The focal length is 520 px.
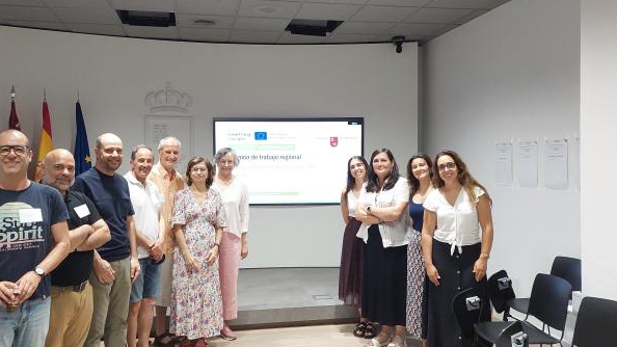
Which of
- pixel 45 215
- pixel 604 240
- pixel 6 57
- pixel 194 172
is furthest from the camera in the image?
pixel 6 57

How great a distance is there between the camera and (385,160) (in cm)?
392

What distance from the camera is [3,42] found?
5301 mm

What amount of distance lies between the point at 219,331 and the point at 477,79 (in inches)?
138

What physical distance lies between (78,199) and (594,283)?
288cm

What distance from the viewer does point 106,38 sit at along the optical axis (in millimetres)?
5741

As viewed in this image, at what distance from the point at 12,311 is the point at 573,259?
11.7ft

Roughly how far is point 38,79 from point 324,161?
3277mm

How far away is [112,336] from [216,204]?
3.79ft

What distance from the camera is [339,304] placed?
15.2 ft

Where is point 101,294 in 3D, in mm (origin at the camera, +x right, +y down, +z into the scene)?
(-1163, 678, 2889)

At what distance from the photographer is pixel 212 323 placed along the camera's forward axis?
387 cm

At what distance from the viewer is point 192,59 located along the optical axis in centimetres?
601

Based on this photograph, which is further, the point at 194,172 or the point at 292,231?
the point at 292,231

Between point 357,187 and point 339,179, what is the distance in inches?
79.4

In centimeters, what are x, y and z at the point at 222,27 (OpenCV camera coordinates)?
(-92, -156, 552)

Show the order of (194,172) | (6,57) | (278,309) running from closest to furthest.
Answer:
(194,172) < (278,309) < (6,57)

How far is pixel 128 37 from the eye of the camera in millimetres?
5817

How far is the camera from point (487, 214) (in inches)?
131

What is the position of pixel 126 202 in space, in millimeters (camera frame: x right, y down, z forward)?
(-1055, 165, 2980)

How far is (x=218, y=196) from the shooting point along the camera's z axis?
389 cm

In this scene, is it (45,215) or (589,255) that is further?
(589,255)

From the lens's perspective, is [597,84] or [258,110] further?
[258,110]
